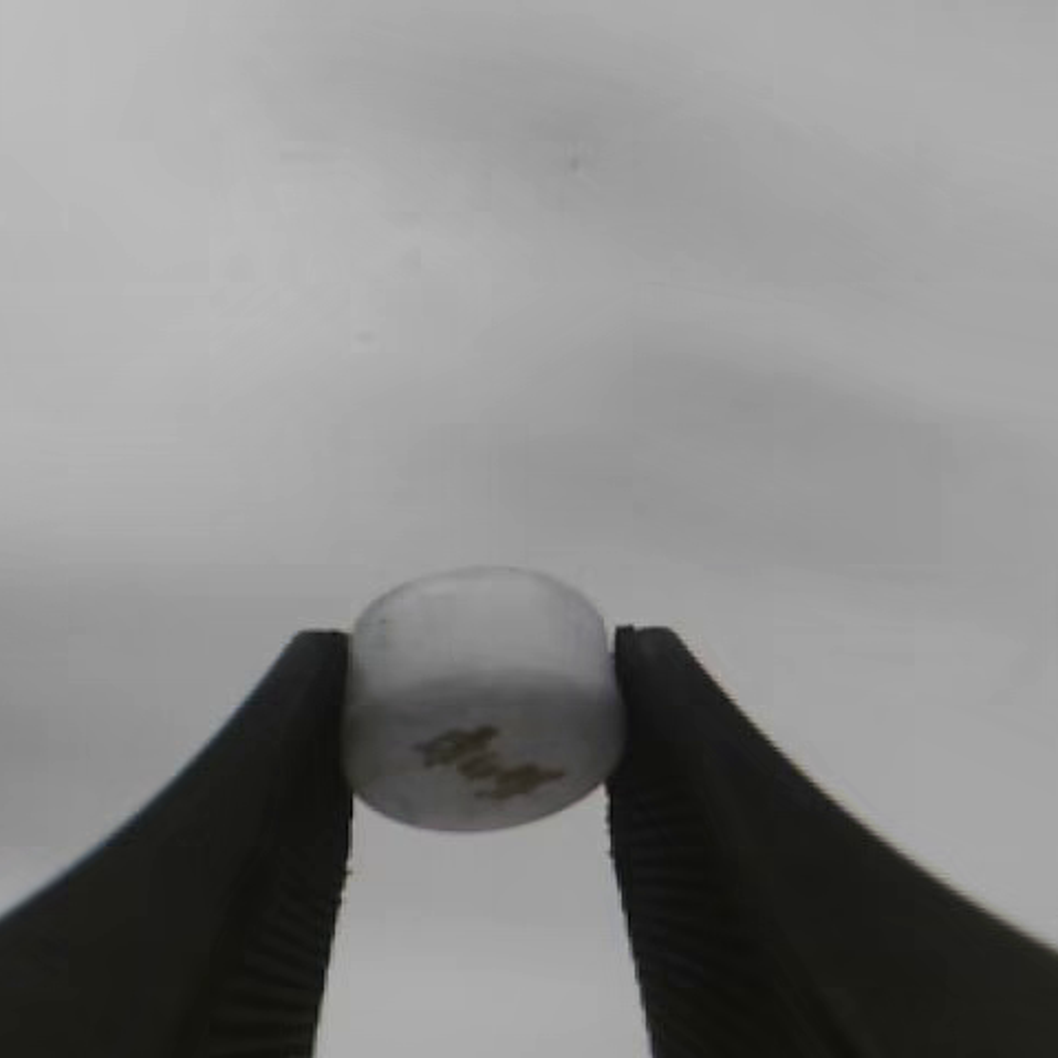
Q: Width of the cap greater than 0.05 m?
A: no
